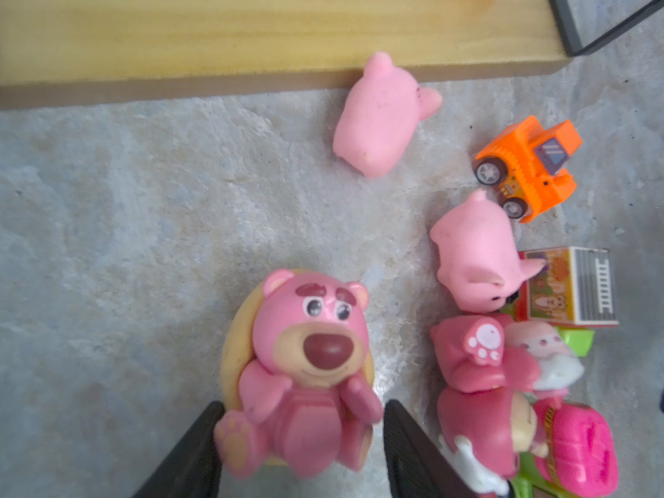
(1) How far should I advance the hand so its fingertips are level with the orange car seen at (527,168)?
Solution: Looks like 73 mm.
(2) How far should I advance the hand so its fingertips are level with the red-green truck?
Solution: Looks like 30 mm.
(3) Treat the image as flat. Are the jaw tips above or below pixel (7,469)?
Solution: In the image, the jaw tips are above pixel (7,469).
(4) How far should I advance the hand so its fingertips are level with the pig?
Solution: Looks like 40 mm.
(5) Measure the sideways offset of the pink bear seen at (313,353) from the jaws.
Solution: Close to 3 mm right.
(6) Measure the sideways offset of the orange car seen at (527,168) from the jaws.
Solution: About 108 mm right.
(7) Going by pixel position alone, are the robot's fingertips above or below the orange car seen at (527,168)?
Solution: The robot's fingertips appear below the orange car seen at (527,168) in the camera image.
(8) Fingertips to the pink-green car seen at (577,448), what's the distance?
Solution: 104 mm, roughly.
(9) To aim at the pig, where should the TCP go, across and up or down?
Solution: That's 70 mm right and 37 mm up.
